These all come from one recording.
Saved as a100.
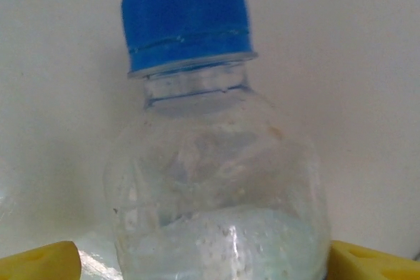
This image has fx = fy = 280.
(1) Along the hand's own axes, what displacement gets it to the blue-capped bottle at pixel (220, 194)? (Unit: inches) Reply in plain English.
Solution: To get to the blue-capped bottle at pixel (220, 194): 0.2 inches right, 1.2 inches up and 0.3 inches back.
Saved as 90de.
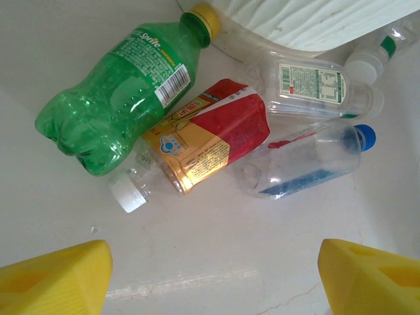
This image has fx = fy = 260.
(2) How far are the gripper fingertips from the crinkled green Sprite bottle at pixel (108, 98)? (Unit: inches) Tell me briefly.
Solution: My estimate: 4.8 inches.
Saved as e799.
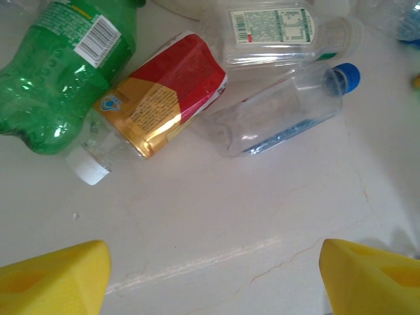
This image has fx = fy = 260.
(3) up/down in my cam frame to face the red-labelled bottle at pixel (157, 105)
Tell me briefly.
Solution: Up, as the camera sees it.
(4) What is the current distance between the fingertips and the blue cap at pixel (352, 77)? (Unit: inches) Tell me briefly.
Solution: 9.5 inches.
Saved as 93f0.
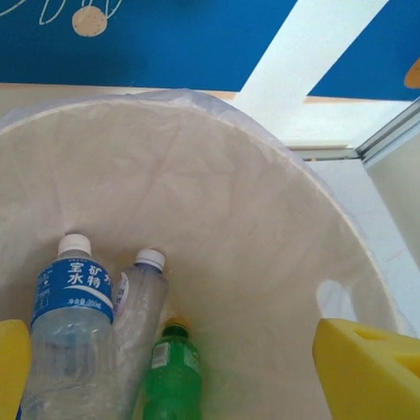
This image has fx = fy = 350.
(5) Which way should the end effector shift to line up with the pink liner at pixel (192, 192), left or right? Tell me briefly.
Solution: right
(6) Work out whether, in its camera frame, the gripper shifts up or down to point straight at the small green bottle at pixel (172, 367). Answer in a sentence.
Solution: I'd say down.
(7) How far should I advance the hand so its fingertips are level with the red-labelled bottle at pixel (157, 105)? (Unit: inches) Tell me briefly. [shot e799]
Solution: Something like 4.2 inches.
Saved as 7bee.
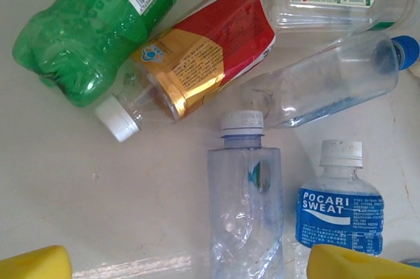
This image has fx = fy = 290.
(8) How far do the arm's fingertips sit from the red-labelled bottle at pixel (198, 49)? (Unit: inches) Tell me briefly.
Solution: 5.3 inches.
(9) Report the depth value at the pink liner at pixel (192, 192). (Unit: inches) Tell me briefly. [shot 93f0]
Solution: Depth: 11.2 inches.
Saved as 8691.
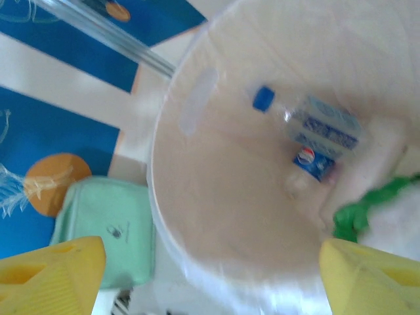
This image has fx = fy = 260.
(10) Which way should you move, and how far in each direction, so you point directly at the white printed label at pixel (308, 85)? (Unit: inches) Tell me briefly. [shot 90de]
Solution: 3.3 inches right and 1.2 inches up.
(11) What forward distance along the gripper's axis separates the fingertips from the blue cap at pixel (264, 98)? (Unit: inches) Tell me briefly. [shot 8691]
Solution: Estimated 10.8 inches.
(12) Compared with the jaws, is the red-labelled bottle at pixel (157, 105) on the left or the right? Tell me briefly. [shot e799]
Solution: Left.
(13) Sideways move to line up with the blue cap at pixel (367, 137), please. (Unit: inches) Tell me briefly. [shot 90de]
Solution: Maybe 6.5 inches right.
